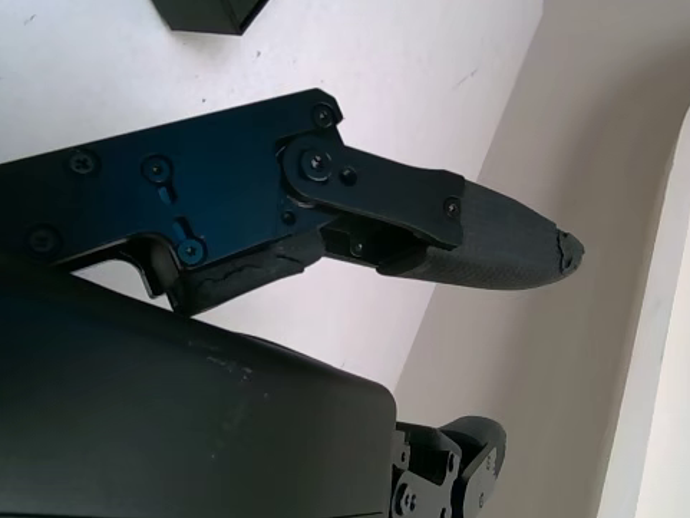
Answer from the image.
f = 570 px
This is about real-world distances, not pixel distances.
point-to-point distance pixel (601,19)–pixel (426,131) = 70 cm.
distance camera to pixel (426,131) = 55 cm.
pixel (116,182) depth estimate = 8 cm.
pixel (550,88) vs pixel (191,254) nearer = Pixel (191,254).
